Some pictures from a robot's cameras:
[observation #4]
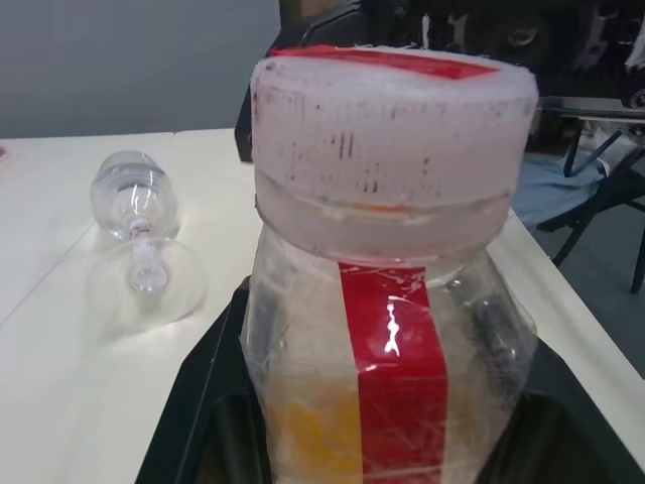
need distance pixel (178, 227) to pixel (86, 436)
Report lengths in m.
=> 0.200
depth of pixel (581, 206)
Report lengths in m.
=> 0.952
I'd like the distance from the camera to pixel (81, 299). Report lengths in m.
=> 0.298
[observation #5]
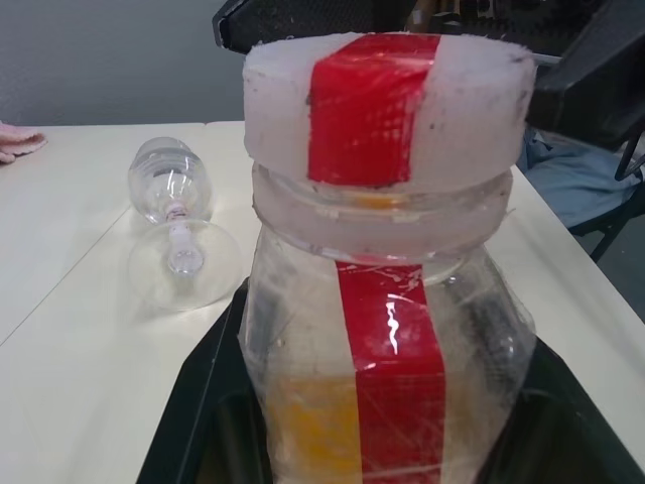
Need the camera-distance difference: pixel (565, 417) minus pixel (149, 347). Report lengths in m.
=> -0.193
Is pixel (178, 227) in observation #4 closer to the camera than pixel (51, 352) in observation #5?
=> No
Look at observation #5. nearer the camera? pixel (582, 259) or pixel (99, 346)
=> pixel (99, 346)
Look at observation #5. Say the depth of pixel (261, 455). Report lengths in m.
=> 0.062
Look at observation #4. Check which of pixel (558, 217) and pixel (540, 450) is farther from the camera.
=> pixel (558, 217)
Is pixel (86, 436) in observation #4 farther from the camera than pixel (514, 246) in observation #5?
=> No
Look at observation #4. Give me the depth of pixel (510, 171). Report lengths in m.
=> 0.061
